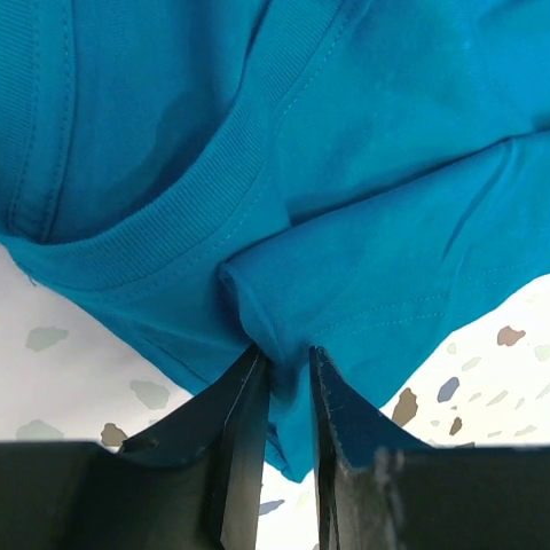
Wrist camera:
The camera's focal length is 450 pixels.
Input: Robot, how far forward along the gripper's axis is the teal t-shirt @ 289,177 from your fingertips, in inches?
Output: approx. 1.5 in
